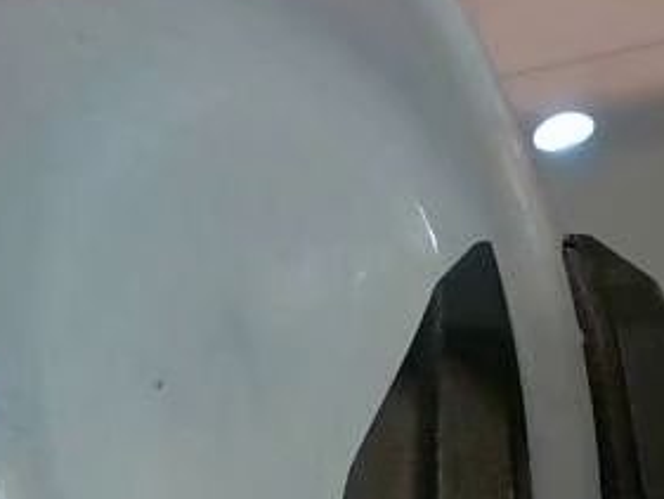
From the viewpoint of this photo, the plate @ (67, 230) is 15.1 cm away.
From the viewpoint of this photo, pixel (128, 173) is 14.3 cm away.
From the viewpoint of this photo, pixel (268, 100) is 12.6 cm away.
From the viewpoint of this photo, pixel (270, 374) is 13.3 cm away.
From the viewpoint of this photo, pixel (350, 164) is 11.9 cm away.
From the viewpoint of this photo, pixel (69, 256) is 15.2 cm away.
